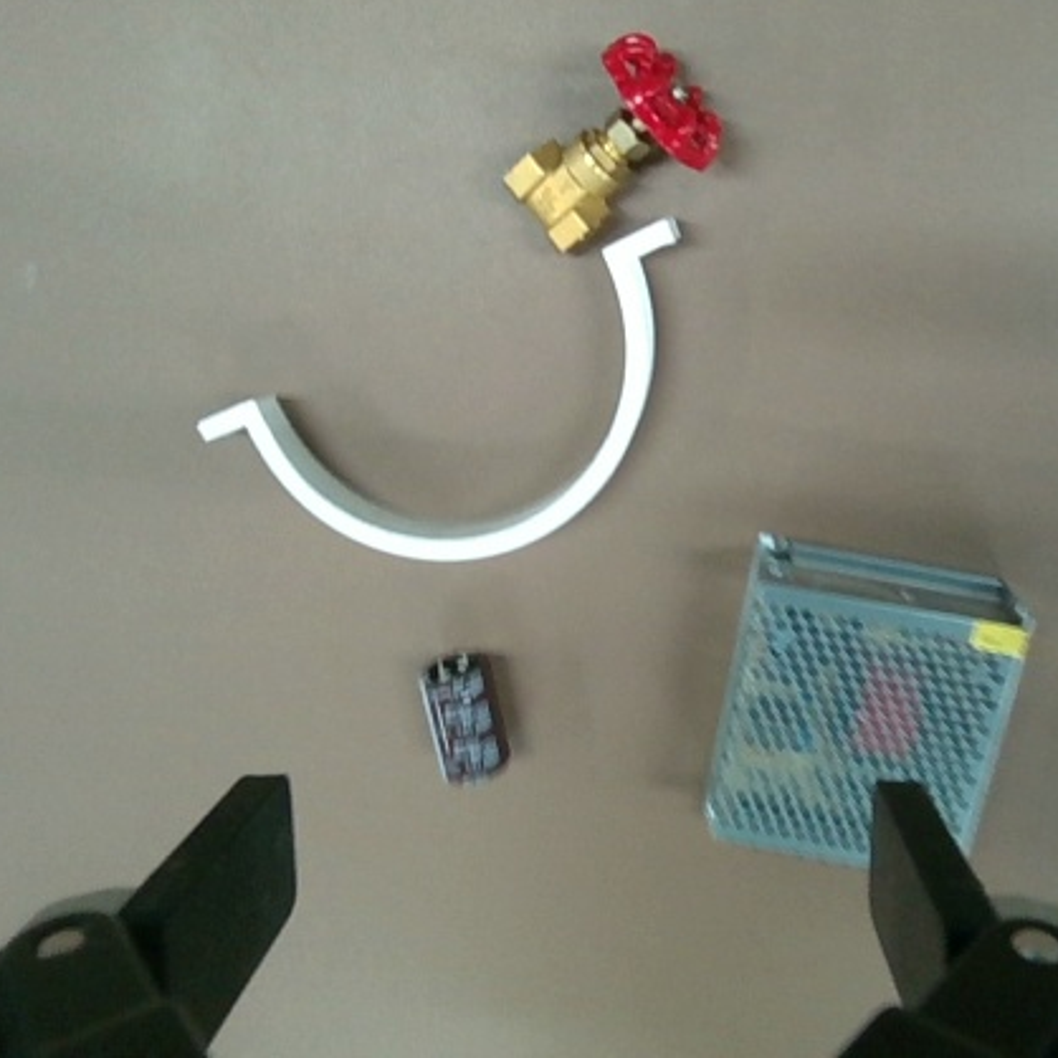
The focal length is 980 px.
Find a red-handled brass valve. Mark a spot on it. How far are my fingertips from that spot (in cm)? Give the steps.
Where the fingertips would meet: pixel (581, 832), depth: about 16.4 cm
Red-handled brass valve: pixel (570, 183), depth: about 34.2 cm
Ahead = object depth - fingertip depth = 34.2 - 16.4 = 17.8 cm
Right of the fingertips: about -1.5 cm
Down from the fingertips: about -15.9 cm
Straight-line distance = sqrt(ahead^2 + right^2 + down^2) = sqrt(17.8^2 + (-1.5)^2 + (-15.9)^2) = 23.9 cm
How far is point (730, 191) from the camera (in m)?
0.361
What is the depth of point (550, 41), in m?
0.353
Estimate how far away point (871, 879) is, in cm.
14.7
